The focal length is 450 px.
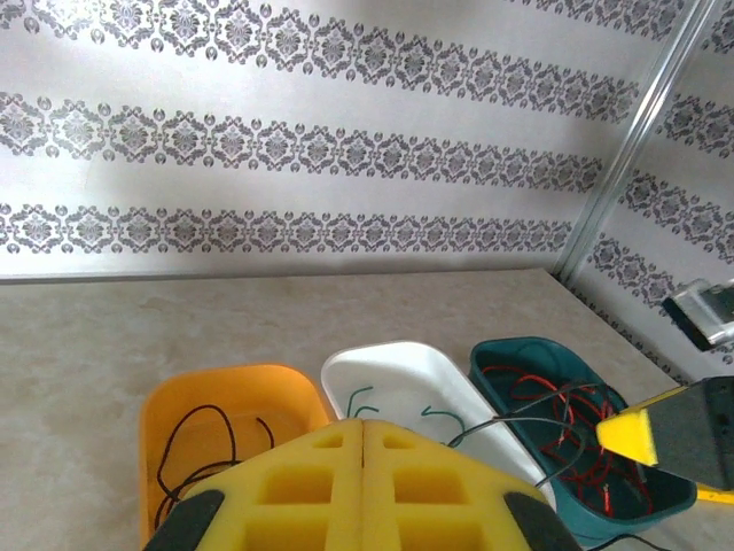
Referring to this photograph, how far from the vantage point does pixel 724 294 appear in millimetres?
274

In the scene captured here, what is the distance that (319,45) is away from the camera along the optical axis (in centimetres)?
57.1

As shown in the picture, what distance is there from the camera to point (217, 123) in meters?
0.580

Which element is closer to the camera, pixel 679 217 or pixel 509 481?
pixel 509 481

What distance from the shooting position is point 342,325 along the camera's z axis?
2.128 ft

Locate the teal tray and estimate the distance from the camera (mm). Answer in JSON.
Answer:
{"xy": [529, 344], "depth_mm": 598}

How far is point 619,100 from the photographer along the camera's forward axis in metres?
0.776

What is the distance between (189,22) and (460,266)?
0.594m

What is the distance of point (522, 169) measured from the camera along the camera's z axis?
792 millimetres

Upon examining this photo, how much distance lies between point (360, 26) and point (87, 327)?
508 millimetres

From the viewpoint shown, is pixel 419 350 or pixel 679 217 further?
pixel 679 217

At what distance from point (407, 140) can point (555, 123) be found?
274 millimetres

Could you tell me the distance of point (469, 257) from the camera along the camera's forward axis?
34.13 inches

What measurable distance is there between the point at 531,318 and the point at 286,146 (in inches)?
19.15

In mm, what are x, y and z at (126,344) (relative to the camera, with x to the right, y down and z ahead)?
(-277, 78, 534)

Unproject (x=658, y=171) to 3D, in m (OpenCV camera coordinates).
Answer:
(0.527, -0.189, 0.785)

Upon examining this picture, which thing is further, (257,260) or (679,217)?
(679,217)

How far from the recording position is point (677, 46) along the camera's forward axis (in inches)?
29.02
